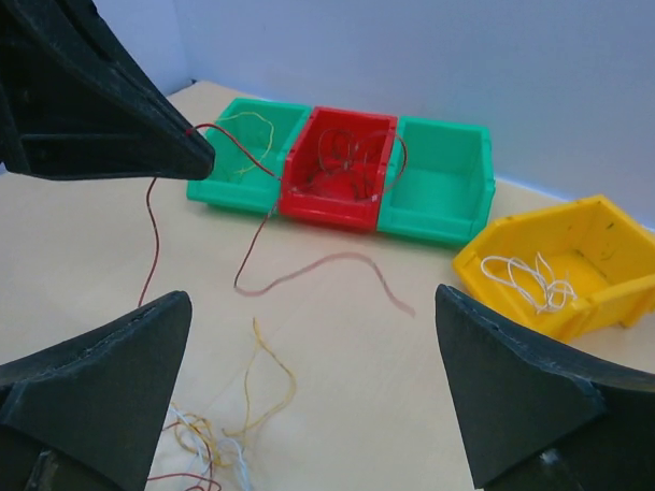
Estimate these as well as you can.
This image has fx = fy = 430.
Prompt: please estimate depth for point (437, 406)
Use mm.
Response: 369 mm

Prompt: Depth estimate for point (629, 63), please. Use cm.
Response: 46.2 cm

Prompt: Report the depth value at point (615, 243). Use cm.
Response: 44.7 cm

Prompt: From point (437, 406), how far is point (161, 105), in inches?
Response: 12.6 in

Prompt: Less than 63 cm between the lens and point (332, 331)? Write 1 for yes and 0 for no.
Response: 1

